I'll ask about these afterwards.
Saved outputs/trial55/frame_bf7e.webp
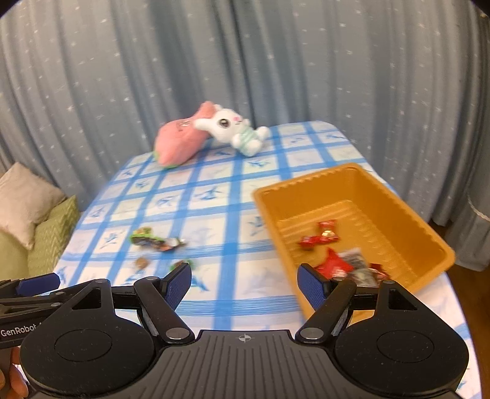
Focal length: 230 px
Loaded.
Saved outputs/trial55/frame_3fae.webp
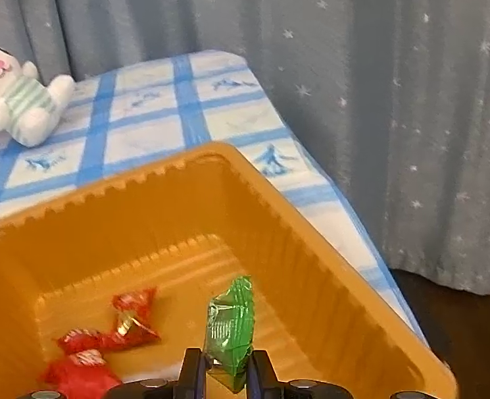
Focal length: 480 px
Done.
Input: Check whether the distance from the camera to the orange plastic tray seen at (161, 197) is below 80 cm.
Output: yes
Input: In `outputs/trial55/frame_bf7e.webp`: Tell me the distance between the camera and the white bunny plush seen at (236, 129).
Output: Roughly 58.2 cm from the viewpoint.
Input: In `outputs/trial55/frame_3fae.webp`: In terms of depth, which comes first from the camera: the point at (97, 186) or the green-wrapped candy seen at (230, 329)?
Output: Looks like the green-wrapped candy seen at (230, 329).
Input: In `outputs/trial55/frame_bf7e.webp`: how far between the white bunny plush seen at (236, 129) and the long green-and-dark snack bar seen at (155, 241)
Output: roughly 35.6 cm
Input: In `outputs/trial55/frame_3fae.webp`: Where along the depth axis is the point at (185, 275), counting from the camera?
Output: Approximately 36.2 cm.
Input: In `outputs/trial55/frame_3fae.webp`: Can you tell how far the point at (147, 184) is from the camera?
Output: 37.0 cm or so.
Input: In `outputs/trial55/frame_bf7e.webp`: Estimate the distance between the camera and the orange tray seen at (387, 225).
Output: I'd estimate 32.1 cm.
